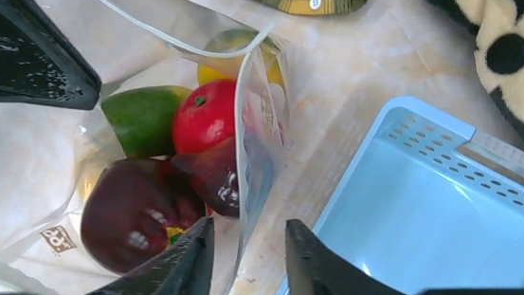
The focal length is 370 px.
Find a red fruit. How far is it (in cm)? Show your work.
Pixel: (142, 203)
Opposite edges: (88, 250), (177, 173)
Size in the image = √((177 − 88)² + (250 − 173)²) = 118 px
Real size ≈ 6.5 cm
Distance = focal length × real size ÷ size in the image = 370 × 6.5 ÷ 118 = 20.4 cm
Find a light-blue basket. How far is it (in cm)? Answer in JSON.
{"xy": [437, 205], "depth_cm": 33.7}
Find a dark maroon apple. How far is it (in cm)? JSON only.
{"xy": [209, 170], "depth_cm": 20.3}
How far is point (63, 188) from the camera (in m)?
0.369
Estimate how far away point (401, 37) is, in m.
0.361
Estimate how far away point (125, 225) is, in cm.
19.3
